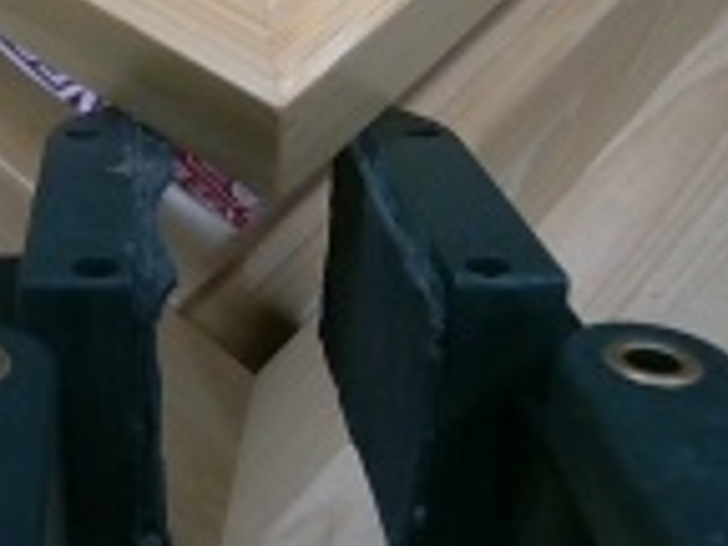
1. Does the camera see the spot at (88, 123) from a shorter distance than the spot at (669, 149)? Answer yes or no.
yes
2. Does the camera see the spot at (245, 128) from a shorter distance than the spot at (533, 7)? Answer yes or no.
yes
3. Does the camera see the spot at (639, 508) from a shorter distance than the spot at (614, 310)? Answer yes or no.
yes
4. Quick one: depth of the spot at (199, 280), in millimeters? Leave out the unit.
102
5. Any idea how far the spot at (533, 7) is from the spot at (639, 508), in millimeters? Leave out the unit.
84
